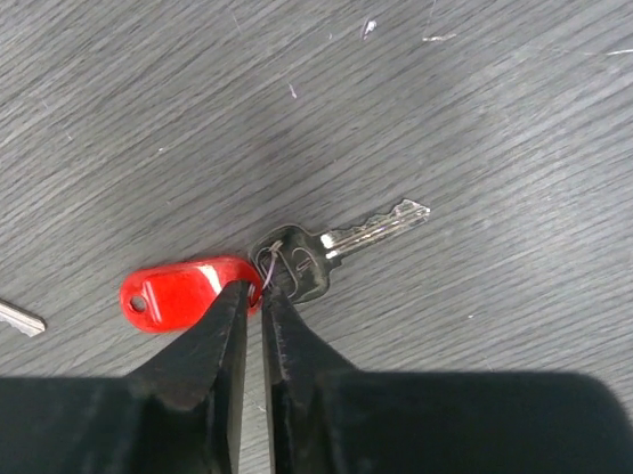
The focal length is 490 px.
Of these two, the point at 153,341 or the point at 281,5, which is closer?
the point at 281,5

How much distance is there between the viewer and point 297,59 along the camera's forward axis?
13.6cm

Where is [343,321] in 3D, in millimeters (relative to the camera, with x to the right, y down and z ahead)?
(8, 26, 153)

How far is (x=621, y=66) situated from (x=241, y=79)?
97mm

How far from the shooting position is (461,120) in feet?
0.448

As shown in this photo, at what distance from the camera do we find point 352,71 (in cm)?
13.6

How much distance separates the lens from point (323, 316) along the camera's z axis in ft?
0.501

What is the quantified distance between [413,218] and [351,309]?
3.3 centimetres

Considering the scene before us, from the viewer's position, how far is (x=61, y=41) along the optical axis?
14.1cm

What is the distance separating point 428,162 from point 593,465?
0.113m

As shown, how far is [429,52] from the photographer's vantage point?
0.133m

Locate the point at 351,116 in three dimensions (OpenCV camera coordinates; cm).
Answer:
(0.9, -3.3, 13.9)

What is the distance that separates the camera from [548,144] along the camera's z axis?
0.136m

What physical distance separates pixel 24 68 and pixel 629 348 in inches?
7.70

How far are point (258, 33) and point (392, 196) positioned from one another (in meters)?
0.059

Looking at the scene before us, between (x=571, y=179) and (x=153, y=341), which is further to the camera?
(x=153, y=341)

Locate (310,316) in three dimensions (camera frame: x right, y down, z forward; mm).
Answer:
(-2, 24, 153)

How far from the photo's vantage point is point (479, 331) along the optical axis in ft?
0.490

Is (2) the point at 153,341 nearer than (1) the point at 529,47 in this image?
No

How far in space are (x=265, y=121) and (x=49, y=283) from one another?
0.092 metres

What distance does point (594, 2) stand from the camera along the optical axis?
5.03 inches
